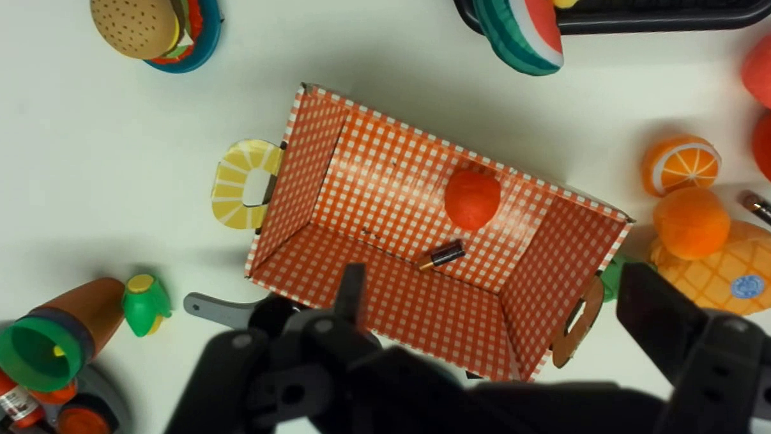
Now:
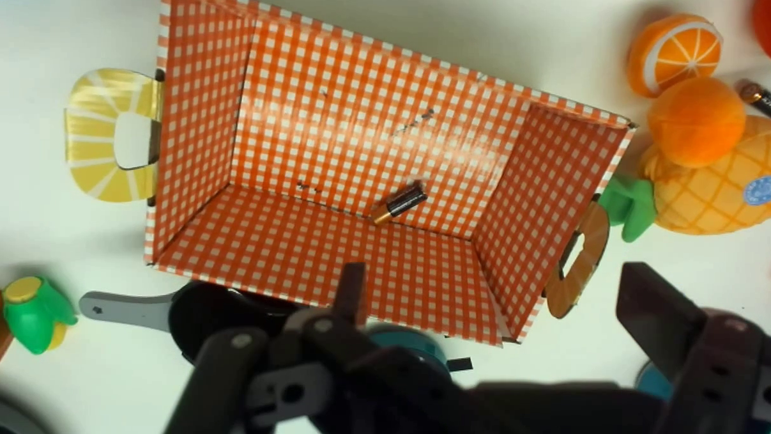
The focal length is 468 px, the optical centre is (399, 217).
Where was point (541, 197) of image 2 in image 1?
[557, 267]
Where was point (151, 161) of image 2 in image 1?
[264, 202]
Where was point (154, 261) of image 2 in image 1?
[250, 275]
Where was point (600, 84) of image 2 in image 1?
[619, 181]
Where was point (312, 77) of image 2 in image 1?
[386, 150]
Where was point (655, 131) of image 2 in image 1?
[658, 226]
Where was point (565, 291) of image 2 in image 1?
[566, 346]
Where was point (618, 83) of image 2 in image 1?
[635, 181]
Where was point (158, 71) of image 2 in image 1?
[283, 143]
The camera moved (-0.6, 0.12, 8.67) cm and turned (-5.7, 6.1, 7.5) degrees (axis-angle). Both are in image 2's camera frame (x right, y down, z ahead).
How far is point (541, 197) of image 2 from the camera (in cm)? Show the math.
Same point in image 1: (557, 267)
Lens distortion: small
Without the rotation = (557, 267) rotated by (5.7, -6.1, -7.5) degrees = (505, 202)
Parallax in x = 505 - 541 = -36 px
Pixels from centre = 505 - 399 = 106 px
Depth = (focal length · move right - pixels from centre · move ahead) / parallax = (468 · (-0.6) - 106 · 8.67) / (-36) = (-280.8 - 919.02) / (-36) = -1199.82 / (-36) = 33.3 cm
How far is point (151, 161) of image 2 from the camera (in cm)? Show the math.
Same point in image 1: (264, 202)
Lens distortion: small
Without the rotation = (264, 202) rotated by (5.7, -6.1, -7.5) degrees = (203, 176)
Parallax in x = 203 - 151 = 52 px
Pixels from centre = 203 - 399 = -196 px
Depth = (focal length · move right - pixels from centre · move ahead) / parallax = (468 · (-0.6) - (-196) · 8.67) / 52 = (-280.8 - (-1699.32)) / 52 = 1418.52 / 52 = 27.3 cm
